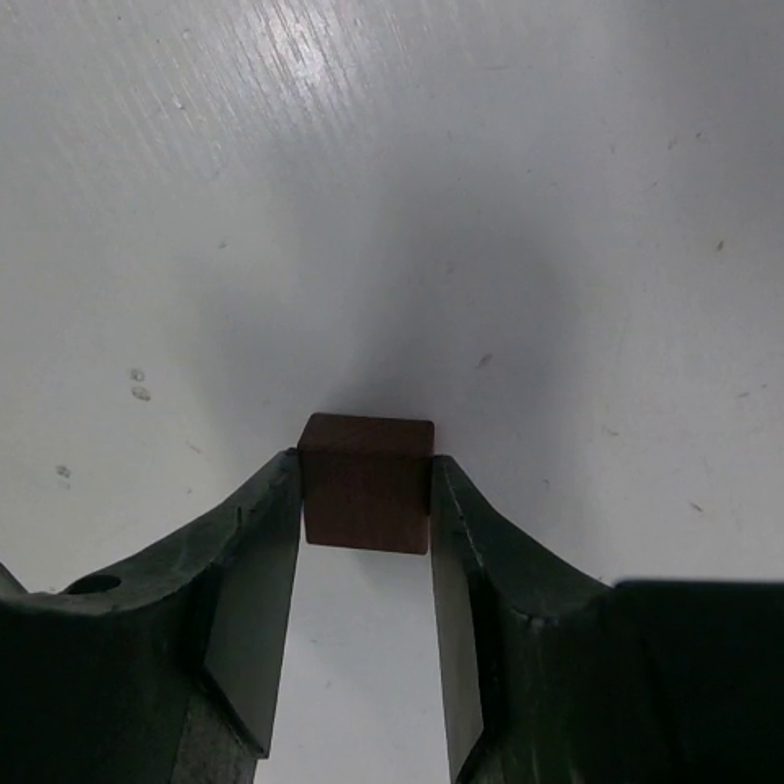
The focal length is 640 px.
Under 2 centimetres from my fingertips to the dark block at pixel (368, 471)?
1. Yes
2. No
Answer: 1
